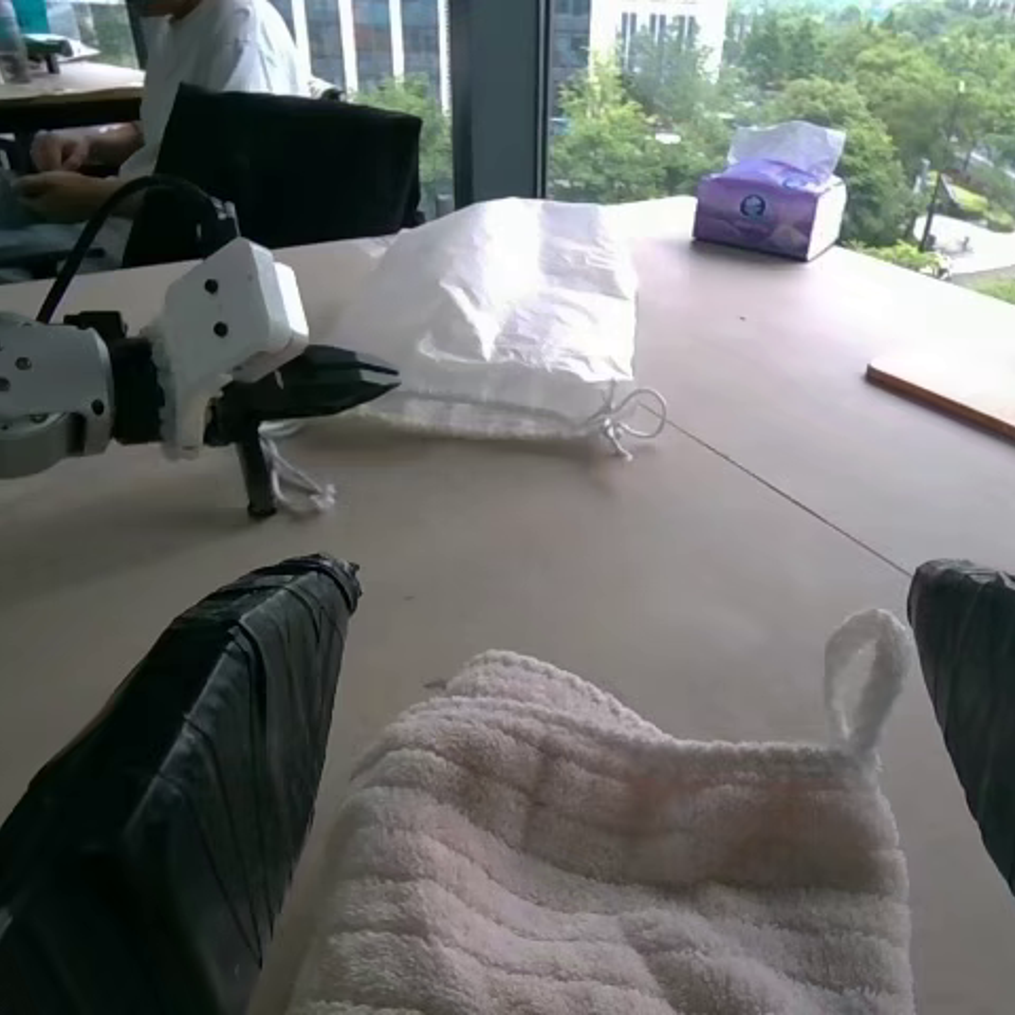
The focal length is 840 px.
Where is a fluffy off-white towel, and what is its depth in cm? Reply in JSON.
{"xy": [546, 855], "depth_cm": 20.2}
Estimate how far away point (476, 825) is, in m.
0.20
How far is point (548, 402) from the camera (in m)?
0.45
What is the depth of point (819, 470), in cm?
41.9
